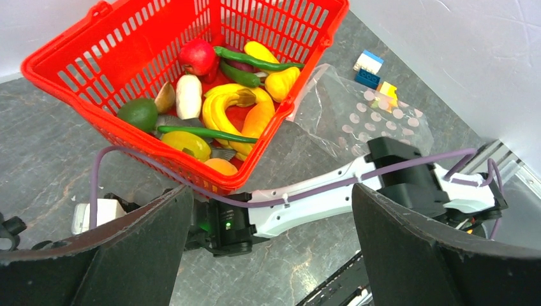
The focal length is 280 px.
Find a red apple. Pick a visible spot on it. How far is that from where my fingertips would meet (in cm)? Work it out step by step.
Where the fingertips would meet: pixel (271, 188), depth ~ 14.9 cm
Red apple: pixel (198, 55), depth ~ 58.3 cm
Ahead = object depth - fingertip depth = 58.3 - 14.9 = 43.4 cm
Right of the fingertips ~ -16.1 cm
Down from the fingertips ~ -22.8 cm
Straight-line distance = sqrt(ahead**2 + right**2 + down**2) = sqrt(43.4**2 + (-16.1)**2 + (-22.8)**2) = 51.6 cm
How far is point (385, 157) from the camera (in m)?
0.322
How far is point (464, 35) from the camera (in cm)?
70.9
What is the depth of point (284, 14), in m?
0.585
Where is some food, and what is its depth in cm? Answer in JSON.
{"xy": [138, 111], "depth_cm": 49.6}
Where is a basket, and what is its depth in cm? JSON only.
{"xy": [108, 63], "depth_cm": 44.1}
